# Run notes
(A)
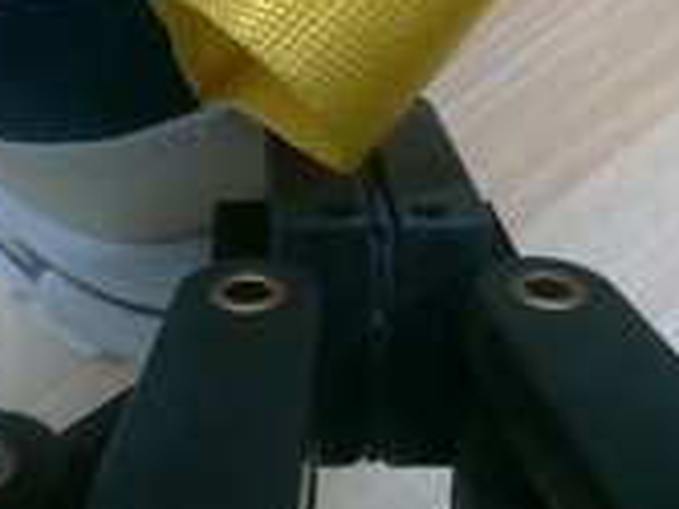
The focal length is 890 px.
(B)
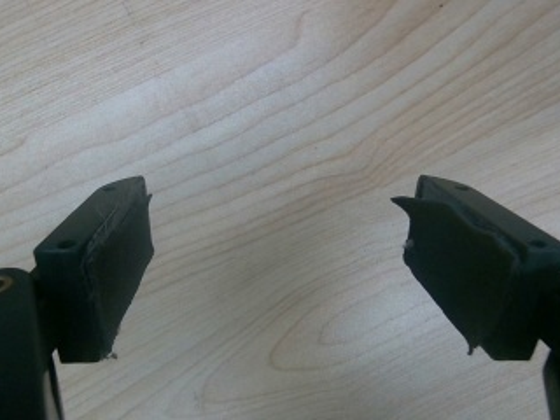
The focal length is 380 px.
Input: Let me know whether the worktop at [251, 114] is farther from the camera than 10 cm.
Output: Yes.
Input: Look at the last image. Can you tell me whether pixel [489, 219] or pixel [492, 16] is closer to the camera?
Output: pixel [489, 219]
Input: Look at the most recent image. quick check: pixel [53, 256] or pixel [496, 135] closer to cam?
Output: pixel [53, 256]
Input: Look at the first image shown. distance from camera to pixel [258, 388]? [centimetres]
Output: 6.7
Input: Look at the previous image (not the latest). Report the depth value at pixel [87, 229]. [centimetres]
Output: 11.7
